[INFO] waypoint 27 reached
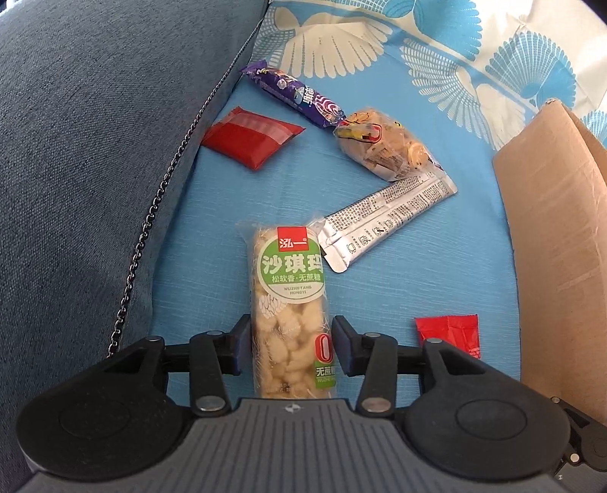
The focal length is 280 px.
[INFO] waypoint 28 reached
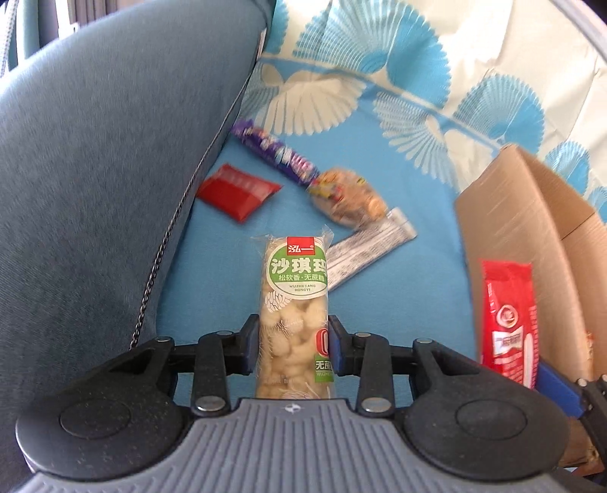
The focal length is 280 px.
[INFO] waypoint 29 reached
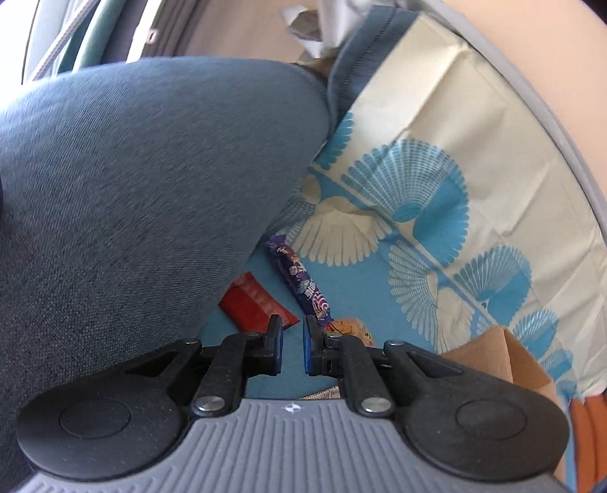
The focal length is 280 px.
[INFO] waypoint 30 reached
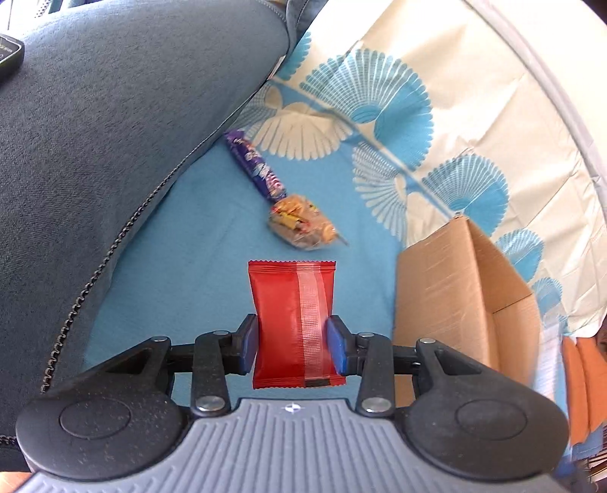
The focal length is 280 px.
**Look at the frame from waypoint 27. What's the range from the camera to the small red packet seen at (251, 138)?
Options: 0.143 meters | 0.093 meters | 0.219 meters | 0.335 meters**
0.219 meters

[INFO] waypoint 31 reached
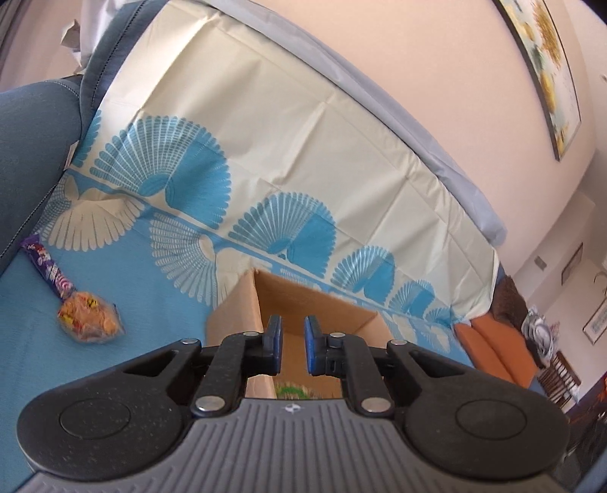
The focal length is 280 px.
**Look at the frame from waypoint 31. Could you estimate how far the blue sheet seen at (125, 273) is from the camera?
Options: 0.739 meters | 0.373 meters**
0.373 meters

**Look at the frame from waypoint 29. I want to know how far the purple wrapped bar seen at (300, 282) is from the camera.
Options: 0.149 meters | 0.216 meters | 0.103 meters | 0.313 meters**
0.313 meters

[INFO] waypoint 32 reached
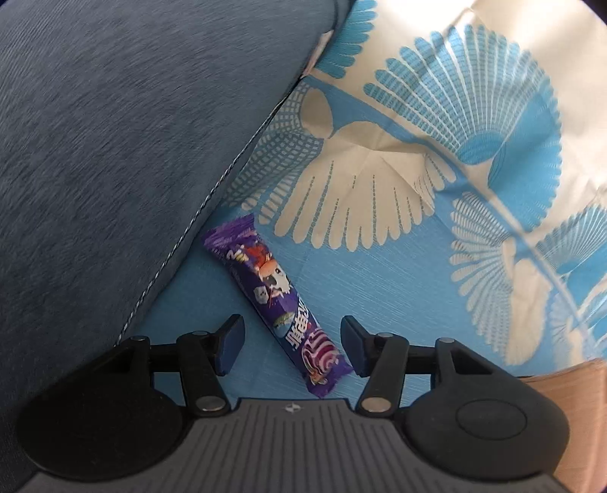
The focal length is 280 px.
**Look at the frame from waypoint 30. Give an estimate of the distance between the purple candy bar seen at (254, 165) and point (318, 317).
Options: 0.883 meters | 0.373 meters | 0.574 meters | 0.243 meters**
0.243 meters

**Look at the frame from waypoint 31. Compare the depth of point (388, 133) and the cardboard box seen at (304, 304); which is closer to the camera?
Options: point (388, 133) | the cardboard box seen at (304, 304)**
the cardboard box seen at (304, 304)

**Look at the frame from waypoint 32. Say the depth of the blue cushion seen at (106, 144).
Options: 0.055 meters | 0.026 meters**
0.055 meters

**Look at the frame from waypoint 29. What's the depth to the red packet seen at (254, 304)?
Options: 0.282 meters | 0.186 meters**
0.282 meters

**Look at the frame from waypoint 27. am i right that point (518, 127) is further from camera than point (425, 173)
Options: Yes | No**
Yes

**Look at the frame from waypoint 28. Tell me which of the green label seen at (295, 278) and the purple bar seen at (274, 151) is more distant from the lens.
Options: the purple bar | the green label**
the purple bar

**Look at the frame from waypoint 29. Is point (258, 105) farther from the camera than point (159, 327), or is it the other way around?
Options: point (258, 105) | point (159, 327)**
point (258, 105)

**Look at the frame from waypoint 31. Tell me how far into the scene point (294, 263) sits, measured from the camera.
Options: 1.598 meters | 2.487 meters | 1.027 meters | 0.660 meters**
0.660 meters

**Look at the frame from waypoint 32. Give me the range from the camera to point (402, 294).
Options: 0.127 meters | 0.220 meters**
0.220 meters

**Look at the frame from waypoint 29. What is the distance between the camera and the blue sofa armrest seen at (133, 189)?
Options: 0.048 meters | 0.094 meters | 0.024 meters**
0.094 meters

